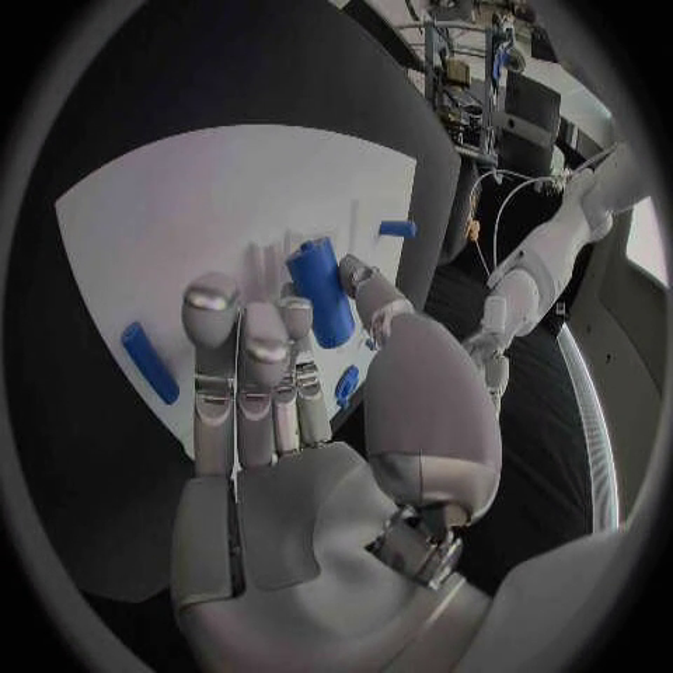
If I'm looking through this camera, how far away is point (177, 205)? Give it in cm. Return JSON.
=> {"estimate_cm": 7.3}
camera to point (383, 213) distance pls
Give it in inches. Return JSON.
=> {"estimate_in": 8.7}
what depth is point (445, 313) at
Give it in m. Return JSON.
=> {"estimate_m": 1.499}
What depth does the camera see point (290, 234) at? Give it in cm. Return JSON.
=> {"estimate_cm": 14.0}
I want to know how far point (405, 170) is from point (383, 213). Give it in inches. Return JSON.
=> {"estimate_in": 3.0}
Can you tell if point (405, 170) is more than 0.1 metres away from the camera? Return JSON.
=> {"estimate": true}
